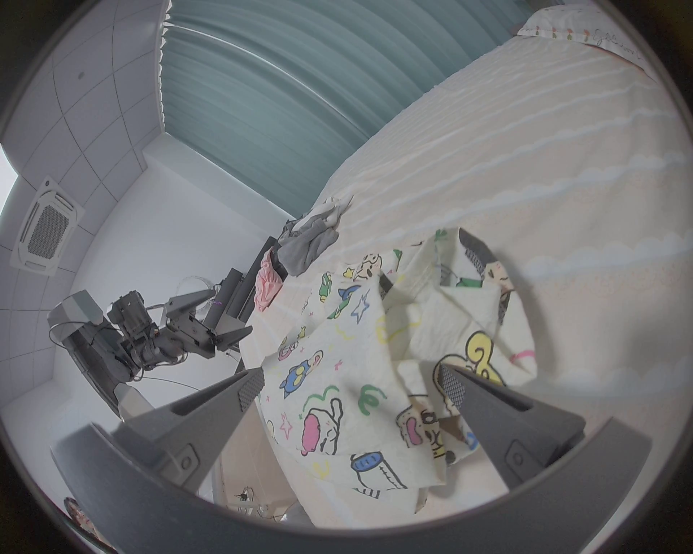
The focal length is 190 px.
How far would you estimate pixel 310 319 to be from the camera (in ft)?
0.91

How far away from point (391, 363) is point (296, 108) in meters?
1.84

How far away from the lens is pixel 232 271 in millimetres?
2178

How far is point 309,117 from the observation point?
122.6 cm

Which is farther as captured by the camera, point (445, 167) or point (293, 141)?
point (293, 141)

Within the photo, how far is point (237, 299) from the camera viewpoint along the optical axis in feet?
7.04

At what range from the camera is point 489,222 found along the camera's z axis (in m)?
0.14

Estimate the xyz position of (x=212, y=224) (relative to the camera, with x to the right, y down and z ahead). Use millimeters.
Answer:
(-1736, -697, 2055)

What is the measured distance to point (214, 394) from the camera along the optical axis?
56 millimetres

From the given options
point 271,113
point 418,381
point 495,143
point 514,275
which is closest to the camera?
point 418,381

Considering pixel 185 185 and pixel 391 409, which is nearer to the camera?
pixel 391 409

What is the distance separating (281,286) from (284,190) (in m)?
1.91

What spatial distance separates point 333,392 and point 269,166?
234.0 cm

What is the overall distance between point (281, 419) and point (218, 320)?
7.931 feet

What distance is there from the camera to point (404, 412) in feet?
0.27

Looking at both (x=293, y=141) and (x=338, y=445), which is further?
(x=293, y=141)

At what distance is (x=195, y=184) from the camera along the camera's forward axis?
6.165 feet

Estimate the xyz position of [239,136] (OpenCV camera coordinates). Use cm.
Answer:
(-114.4, -150.9, 153.2)

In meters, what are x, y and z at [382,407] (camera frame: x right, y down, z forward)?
(0.020, 0.069, 0.087)

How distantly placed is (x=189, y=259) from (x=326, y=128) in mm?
2196

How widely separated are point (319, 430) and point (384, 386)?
0.06m

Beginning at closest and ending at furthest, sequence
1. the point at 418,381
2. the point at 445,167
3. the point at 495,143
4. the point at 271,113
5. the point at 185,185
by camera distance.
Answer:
the point at 418,381 → the point at 495,143 → the point at 445,167 → the point at 271,113 → the point at 185,185

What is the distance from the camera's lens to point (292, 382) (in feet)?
0.50
